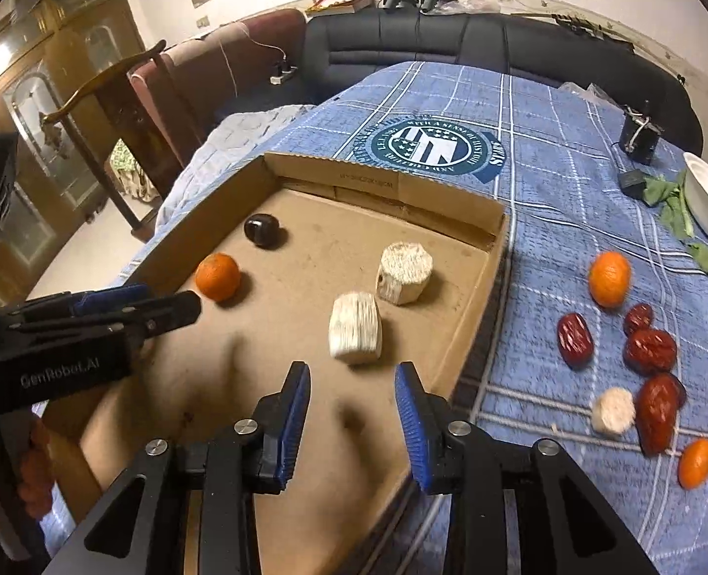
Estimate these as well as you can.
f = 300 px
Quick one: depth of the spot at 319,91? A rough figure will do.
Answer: ~1.21 m
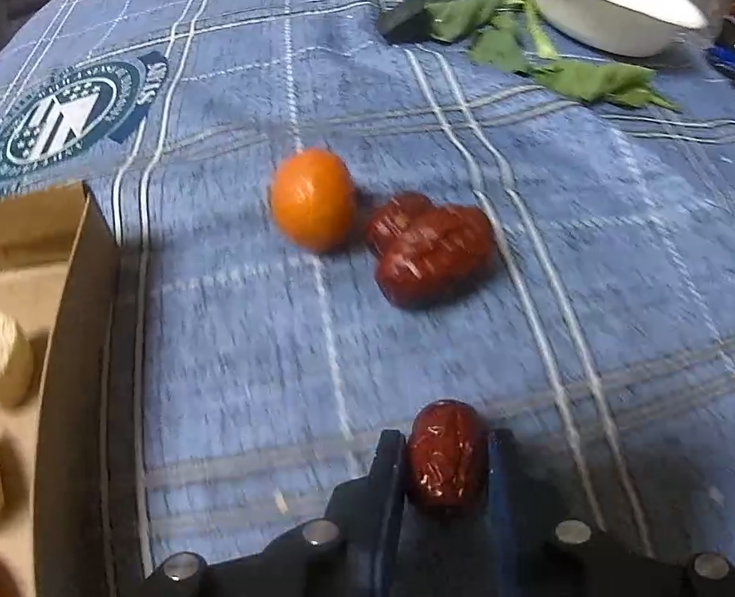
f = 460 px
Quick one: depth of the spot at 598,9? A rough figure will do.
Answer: ~0.22 m
